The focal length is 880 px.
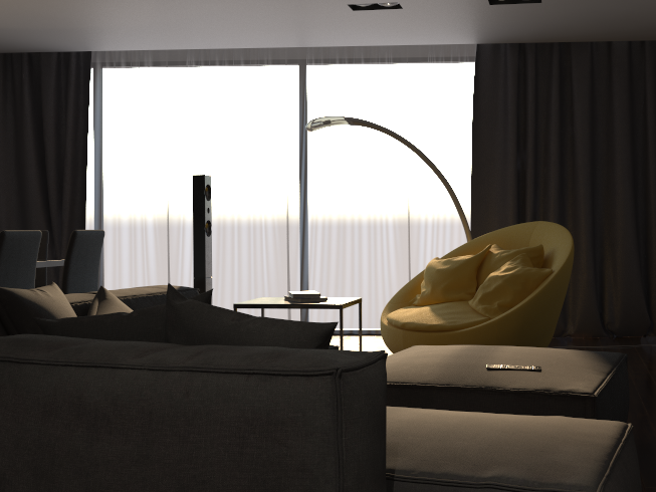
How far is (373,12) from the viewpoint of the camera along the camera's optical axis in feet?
20.6

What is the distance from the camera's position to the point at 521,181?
7.45 m

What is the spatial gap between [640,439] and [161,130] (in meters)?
5.60

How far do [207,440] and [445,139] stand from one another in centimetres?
624

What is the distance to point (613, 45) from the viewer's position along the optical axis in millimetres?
7157

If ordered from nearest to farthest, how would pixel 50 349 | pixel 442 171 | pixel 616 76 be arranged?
pixel 50 349, pixel 616 76, pixel 442 171

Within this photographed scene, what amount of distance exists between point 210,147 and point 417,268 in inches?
85.0

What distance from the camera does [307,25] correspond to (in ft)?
22.1

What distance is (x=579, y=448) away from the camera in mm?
2178

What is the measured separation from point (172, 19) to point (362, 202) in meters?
2.32

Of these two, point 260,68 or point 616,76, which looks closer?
point 616,76

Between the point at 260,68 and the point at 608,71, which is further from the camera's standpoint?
the point at 260,68

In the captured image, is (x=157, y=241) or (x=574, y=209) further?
(x=157, y=241)

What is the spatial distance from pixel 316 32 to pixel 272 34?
0.36 m

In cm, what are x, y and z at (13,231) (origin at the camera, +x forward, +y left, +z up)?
(504, 169, 8)

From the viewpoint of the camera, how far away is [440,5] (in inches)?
237

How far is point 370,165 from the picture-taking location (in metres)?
7.97

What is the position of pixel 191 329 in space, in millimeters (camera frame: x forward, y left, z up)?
(2303, 341, -211)

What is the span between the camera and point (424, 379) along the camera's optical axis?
330cm

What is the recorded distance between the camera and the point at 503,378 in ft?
10.6

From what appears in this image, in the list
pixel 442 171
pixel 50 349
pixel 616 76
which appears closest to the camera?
pixel 50 349

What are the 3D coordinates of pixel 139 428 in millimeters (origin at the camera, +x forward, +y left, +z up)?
(1983, 403, -393)

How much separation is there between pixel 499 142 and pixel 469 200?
648 mm
